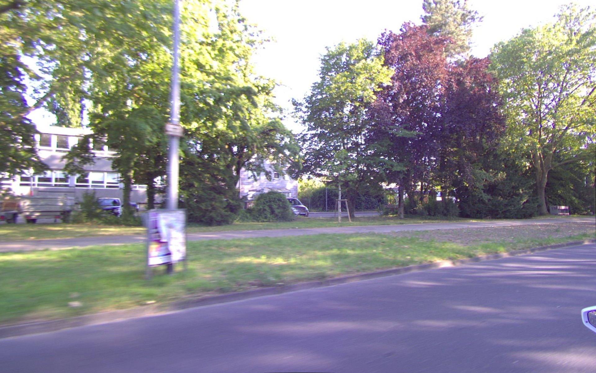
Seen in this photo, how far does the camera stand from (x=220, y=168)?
1592cm

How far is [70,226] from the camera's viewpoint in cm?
1170

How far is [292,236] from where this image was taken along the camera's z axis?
1012 centimetres

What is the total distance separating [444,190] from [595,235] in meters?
13.7

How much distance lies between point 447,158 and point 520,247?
14364 millimetres

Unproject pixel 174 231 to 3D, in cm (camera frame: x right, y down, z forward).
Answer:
(-221, 72, 536)

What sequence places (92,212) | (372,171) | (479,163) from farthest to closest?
(479,163) → (372,171) → (92,212)

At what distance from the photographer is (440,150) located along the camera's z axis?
77.1 ft

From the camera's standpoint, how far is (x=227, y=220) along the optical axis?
55.6 ft

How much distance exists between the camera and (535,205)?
29.8m

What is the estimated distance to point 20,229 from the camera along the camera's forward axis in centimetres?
1049

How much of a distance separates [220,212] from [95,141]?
875 cm

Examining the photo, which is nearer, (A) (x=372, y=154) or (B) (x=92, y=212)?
(B) (x=92, y=212)

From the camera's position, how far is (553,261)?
310 inches

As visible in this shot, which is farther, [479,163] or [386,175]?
[479,163]

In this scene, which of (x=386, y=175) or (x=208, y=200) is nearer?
(x=208, y=200)

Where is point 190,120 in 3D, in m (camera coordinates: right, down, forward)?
(-5.68, -3.38, 15.86)

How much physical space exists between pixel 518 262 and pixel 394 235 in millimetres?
4085

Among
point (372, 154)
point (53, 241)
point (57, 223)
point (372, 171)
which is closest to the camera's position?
point (53, 241)

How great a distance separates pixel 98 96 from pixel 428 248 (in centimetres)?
1350

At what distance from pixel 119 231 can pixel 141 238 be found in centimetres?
267

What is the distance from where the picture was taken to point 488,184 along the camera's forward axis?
2901cm

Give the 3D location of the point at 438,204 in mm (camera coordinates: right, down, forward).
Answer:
(12068, 1364, 26666)
